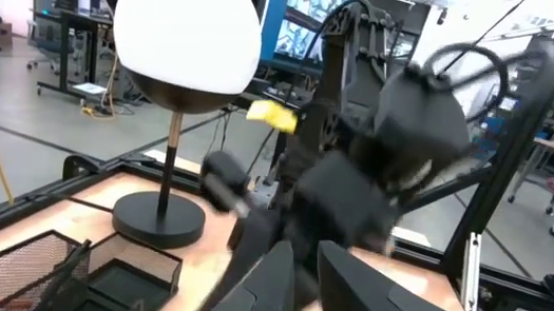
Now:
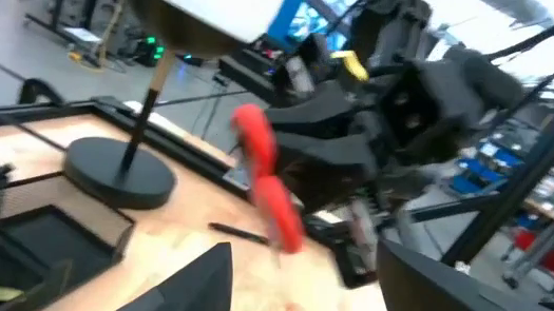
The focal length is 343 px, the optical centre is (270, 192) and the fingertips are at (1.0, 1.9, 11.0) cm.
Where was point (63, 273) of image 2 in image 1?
[139, 310]
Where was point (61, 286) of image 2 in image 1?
out of view
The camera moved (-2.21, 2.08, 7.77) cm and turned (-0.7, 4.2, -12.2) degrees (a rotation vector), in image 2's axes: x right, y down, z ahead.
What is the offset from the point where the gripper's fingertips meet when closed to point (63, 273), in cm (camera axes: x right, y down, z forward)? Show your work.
Same point in image 1: (139, 310)
Lens distortion: small
Corrected for the turn = (139, 310) rotated by (0.7, -4.2, 12.2) degrees = (87, 275)
Disparity in x = 87 - 63 = 24 px
Pixels from centre = 87 - 270 = -183 px
Depth = (focal length × move right - pixels from centre × move ahead) / disparity = (343 × (-2.21) - (-183) × 7.77) / 24 = (-758.03 - (-1421.91)) / 24 = 663.88 / 24 = 27.7 cm
Right of the camera ≈ -17.0 cm
Down from the camera ≈ 6.6 cm
Offset = (right, down, depth) - fingertips = (-17.0, 6.6, 27.7) - (1.0, 1.9, 11.0) = (-18.0, 4.7, 16.7) cm
Would closing now pinch that exact spot? no
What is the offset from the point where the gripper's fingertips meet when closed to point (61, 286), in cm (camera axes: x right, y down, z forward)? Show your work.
Same point in image 1: out of view, so can't triangulate
Depth ≈ 28.5 cm
Right of the camera ≈ -17.6 cm
Down from the camera ≈ 7.9 cm
Offset = (right, down, depth) - fingertips = (-17.6, 7.9, 28.5) - (1.0, 1.9, 11.0) = (-18.6, 6.0, 17.5) cm
Would closing now pinch that exact spot? no
